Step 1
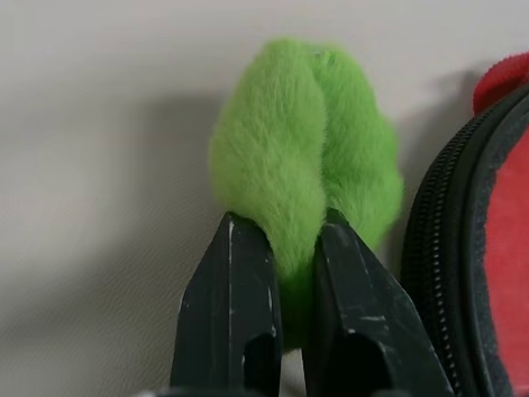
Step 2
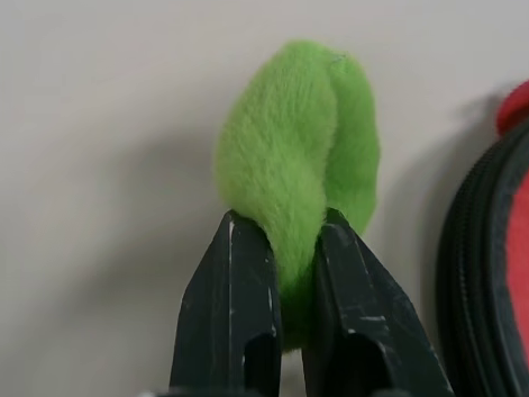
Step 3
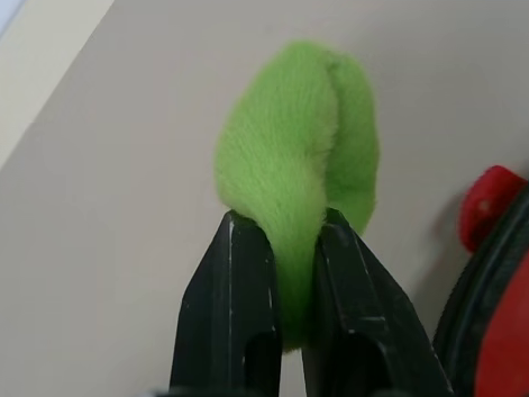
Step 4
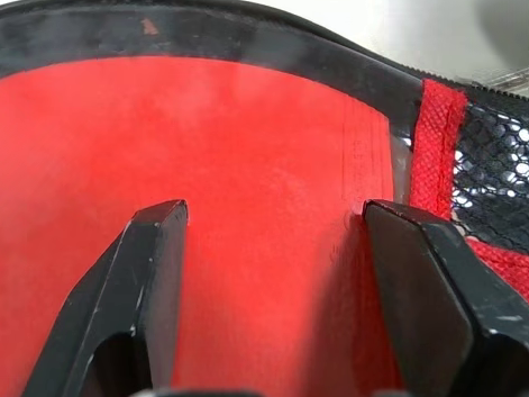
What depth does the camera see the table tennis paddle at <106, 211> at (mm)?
108

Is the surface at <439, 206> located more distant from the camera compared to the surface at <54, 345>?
Yes

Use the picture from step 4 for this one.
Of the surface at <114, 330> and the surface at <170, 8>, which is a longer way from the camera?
surface at <170, 8>

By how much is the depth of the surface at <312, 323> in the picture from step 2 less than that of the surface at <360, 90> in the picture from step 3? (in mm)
22

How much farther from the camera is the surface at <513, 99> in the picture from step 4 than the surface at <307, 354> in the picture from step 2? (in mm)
47

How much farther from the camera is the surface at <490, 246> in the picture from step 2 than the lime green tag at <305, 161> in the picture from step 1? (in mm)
39

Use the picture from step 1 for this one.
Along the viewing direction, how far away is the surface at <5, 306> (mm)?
94

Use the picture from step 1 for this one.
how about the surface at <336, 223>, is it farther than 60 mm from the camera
Yes

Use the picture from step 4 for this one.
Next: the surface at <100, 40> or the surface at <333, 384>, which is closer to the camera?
surface at <333, 384>

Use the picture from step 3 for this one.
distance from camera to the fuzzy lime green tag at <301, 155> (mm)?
80

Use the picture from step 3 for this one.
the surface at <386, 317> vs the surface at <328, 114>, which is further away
surface at <328, 114>

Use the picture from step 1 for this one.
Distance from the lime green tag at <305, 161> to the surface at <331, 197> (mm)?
16

